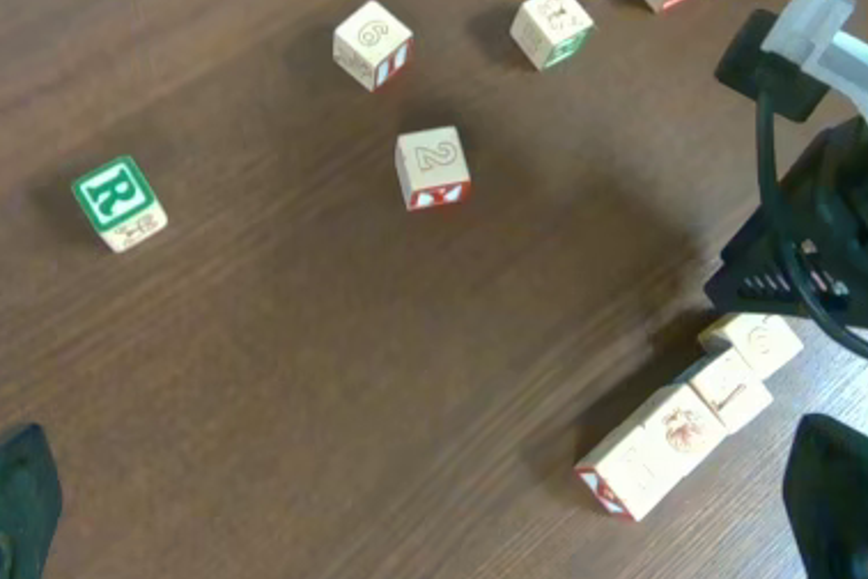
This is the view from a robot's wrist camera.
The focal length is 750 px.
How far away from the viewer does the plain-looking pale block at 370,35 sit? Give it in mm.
Somewhere near 397 mm.

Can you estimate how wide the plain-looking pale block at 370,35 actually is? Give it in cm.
3.8 cm or so.

